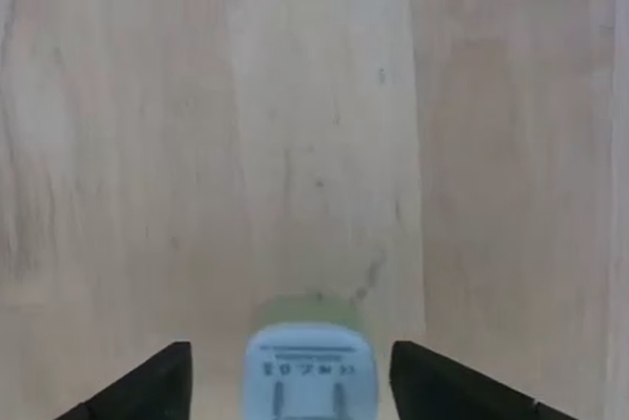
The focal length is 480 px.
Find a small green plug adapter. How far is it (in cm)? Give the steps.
Pixel: (308, 390)
Edge pixels: (246, 373), (375, 380)
Size in the image = sqrt((375 - 246)^2 + (380 - 373)^2) = 129 px
Actual size: about 2.7 cm
Distance = focal length * actual size / size in the image = 480 * 2.7 / 129 = 10.0 cm
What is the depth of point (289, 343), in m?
0.102
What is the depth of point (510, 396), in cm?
7.6
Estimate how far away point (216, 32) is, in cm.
12.5
